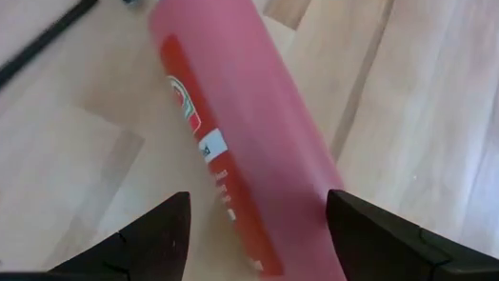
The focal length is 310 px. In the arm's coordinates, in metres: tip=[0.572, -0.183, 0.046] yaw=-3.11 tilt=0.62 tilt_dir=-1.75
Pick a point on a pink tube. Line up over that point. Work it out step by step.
Pink tube: at (242, 148)
Spot straight below the gripper: (256, 212)
Error right in the image ≈ -0.006 m
Error up in the image ≈ 0.025 m
Image right, in the arm's axes = (cos(yaw), sin(yaw)) = (cos(-3.11), sin(-3.11)) = (-1.000, -0.032)
Image up, in the arm's axes = (-sin(yaw), cos(yaw)) = (0.032, -1.000)
Move = error right × image right + error up × image up = -0.006 × (-1.000, -0.032) + 0.025 × (0.032, -1.000) = (0.007, -0.025) m
Goal = tip + move = (0.572, -0.183) + (0.007, -0.025) = (0.579, -0.208) m
Distance to move = √(0.007² + (-0.025)²) = 0.026 m
Lined up before the move (within 0.02 m)? 0.026 ≥ 0.02, so no
